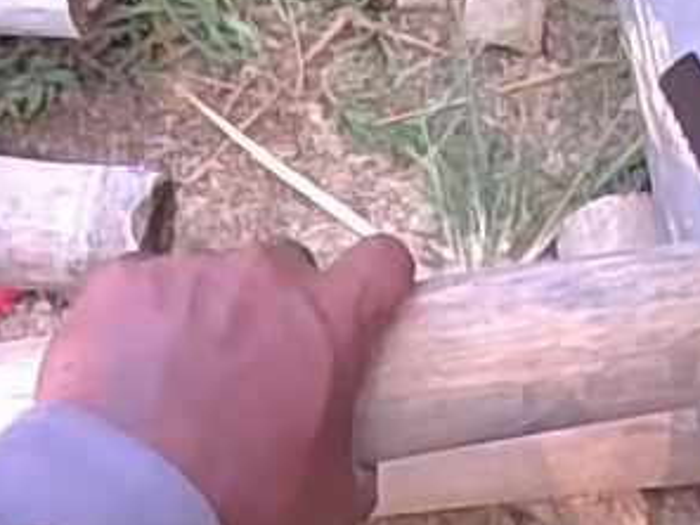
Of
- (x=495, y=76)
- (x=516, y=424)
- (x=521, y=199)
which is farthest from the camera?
(x=495, y=76)

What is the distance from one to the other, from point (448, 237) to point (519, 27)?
6.01 inches

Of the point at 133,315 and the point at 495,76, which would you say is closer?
the point at 133,315

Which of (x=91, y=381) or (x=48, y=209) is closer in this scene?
(x=91, y=381)

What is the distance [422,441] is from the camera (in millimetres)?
426

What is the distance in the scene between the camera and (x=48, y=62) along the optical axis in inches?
31.77

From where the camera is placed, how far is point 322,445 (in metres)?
0.387

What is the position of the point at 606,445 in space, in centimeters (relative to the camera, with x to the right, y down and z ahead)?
(10.9, 7.7, 56.8)

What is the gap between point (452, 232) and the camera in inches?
27.87

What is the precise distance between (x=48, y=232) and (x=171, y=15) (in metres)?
0.241

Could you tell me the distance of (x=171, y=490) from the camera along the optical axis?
33.8cm

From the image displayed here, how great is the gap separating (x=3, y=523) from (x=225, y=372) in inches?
3.17

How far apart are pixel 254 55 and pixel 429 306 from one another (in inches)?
15.79

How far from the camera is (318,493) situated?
392 millimetres

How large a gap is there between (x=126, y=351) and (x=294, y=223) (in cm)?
36.9

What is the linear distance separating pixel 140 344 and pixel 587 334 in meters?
0.145

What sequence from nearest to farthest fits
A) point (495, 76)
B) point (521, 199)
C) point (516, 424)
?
point (516, 424)
point (521, 199)
point (495, 76)

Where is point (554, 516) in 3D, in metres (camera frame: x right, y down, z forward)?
(0.093, 0.115, 0.610)

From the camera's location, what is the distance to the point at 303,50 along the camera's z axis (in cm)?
79.8

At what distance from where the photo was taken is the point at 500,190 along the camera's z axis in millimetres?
705

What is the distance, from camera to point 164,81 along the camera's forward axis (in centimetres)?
79.8

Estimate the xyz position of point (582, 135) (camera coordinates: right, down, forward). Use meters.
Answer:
(0.132, -0.071, 0.750)

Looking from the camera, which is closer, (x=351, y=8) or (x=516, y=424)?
(x=516, y=424)
